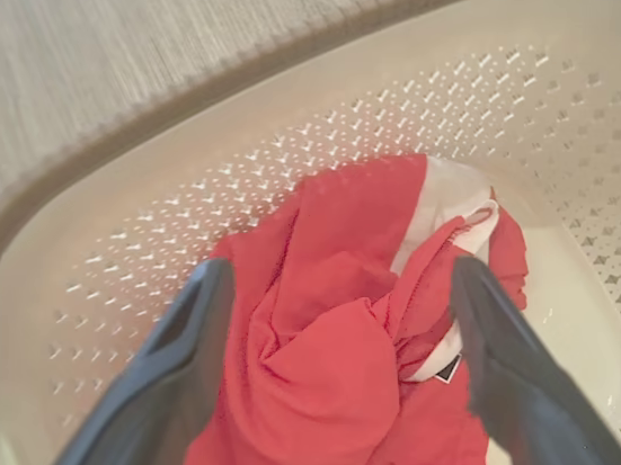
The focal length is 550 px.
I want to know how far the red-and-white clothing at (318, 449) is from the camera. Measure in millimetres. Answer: 256
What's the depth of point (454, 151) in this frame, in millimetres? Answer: 291
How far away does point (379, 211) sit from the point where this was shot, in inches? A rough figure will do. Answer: 11
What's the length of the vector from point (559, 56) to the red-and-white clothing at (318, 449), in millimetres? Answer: 205
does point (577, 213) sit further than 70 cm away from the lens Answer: No.
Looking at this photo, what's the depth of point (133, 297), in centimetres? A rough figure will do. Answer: 25
